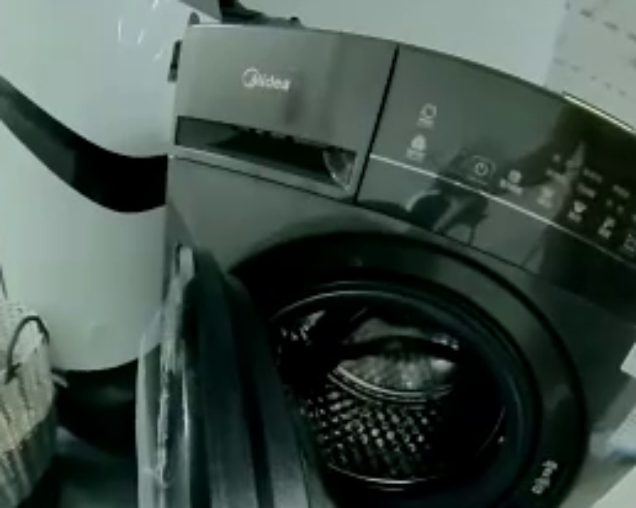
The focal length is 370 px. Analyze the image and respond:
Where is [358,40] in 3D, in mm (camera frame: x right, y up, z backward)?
(36, 173, -307)

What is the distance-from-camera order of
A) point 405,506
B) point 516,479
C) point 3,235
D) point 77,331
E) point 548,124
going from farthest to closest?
point 77,331, point 3,235, point 405,506, point 516,479, point 548,124

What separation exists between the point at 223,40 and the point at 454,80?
203 mm

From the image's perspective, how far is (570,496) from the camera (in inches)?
13.12

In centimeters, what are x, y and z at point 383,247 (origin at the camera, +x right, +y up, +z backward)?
(5.8, 0.6, -34.3)

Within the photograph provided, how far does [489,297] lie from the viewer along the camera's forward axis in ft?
1.08

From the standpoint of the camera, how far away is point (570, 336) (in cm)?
30.7

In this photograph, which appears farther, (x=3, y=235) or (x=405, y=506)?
(x=3, y=235)

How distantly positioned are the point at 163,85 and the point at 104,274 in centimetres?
36.5

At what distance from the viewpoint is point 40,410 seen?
0.47 meters

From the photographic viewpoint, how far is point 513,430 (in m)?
0.35

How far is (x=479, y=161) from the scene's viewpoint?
0.30 m

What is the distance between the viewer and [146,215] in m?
0.68

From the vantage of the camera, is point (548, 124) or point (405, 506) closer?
point (548, 124)

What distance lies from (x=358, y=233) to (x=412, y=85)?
12.8 cm

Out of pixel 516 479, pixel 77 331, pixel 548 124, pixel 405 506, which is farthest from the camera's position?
pixel 77 331

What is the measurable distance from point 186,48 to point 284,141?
14.5 cm

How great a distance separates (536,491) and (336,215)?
37.7 centimetres

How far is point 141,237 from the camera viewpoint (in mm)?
674

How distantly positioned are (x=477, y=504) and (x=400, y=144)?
414 millimetres

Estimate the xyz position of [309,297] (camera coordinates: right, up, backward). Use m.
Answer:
(-0.008, -0.043, -0.381)

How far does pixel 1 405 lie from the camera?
1.253 feet

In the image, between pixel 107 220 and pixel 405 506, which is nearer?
pixel 405 506
